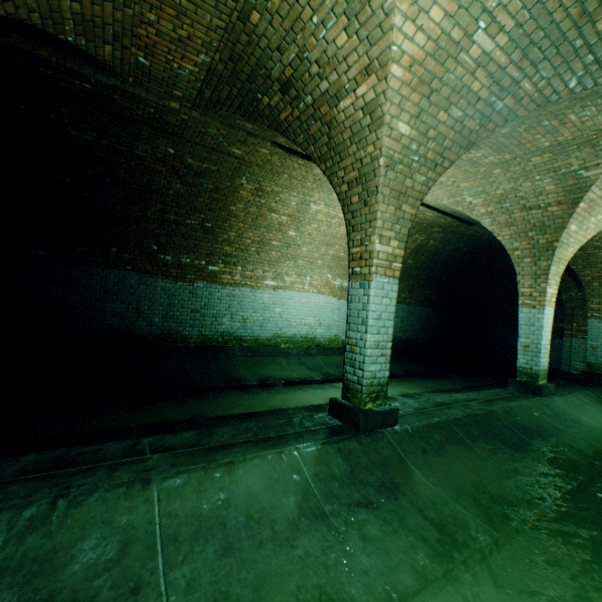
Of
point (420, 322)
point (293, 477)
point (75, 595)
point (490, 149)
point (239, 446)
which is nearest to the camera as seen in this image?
point (75, 595)

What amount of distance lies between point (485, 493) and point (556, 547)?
1.96 ft

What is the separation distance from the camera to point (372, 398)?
375cm

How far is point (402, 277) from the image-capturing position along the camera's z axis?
11.2 m

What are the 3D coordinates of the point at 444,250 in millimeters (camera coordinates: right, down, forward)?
(5328, -1869, 11180)

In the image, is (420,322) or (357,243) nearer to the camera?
(357,243)

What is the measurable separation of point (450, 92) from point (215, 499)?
14.5ft

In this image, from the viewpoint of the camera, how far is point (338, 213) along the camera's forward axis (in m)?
8.28

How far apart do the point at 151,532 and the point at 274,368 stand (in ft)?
19.4

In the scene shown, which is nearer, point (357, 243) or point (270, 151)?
point (357, 243)

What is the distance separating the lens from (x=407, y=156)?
3494mm

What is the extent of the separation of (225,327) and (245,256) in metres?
1.96

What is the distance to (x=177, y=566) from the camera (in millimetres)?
1863

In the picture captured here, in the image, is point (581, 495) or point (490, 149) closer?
point (581, 495)

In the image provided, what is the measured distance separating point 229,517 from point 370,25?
167 inches

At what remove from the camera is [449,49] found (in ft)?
9.37

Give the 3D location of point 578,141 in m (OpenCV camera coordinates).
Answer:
(4.32, -2.48, 4.68)

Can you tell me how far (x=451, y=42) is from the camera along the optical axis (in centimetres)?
281

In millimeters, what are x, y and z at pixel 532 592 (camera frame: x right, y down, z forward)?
(1652, 2074, 2145)

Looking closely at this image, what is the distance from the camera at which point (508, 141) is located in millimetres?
4883

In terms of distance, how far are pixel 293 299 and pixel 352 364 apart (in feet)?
16.9

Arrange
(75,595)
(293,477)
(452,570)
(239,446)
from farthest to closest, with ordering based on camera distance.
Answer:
(239,446)
(293,477)
(452,570)
(75,595)

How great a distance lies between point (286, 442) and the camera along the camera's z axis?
311cm
